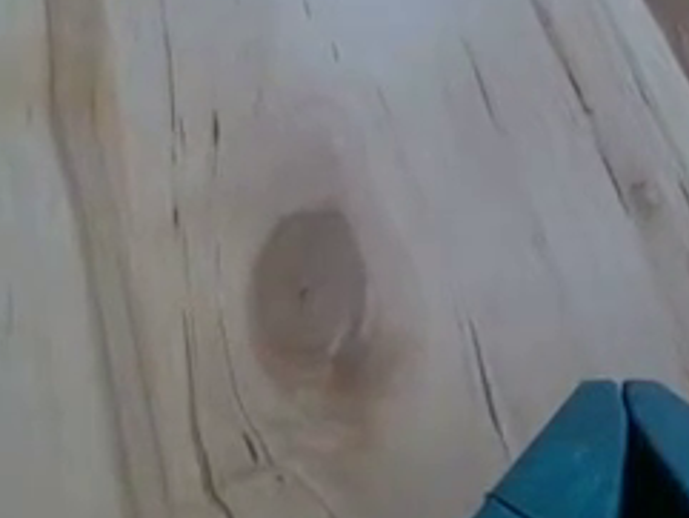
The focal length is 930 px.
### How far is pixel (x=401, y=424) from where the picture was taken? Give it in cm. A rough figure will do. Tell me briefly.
In this image, the depth of pixel (x=401, y=424) is roughly 12 centimeters.

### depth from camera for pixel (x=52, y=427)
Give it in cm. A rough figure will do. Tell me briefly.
The estimated depth of pixel (x=52, y=427) from the camera is 13 centimeters.

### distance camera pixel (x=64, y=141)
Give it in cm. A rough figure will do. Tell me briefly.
From the lens, pixel (x=64, y=141) is about 16 centimeters away.

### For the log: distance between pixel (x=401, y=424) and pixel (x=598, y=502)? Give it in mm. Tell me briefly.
The distance of pixel (x=401, y=424) from pixel (x=598, y=502) is about 54 millimeters.

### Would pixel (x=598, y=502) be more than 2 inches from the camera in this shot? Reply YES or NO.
YES.

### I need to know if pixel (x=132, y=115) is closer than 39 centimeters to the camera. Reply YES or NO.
YES.

